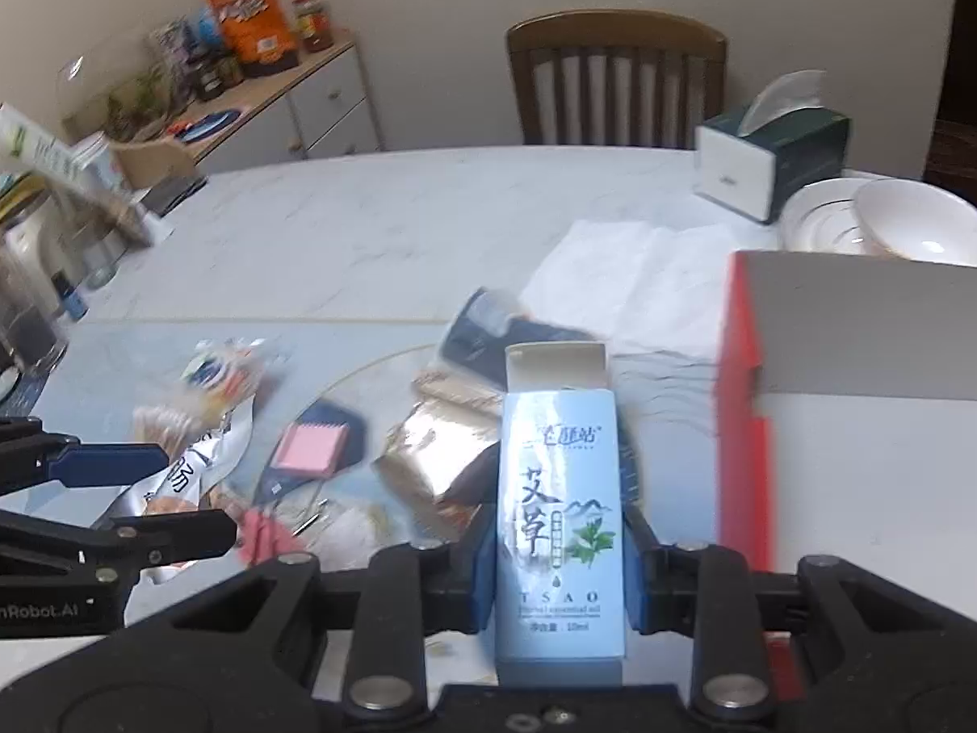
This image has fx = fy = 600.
Q: Imagine someone sliding the bowl located at (907, 219) over to the pale blue carton located at (558, 601). Right or left, in the image? Format: JSON
A: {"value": "left"}
Q: Is the pale blue carton located at (558, 601) too wide to grasp if the fingers open to 3 inches? Format: JSON
A: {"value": false}
Q: To be at the pale blue carton located at (558, 601), must the bowl located at (907, 219) go farther from the camera or closer to it? Format: JSON
A: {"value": "closer"}
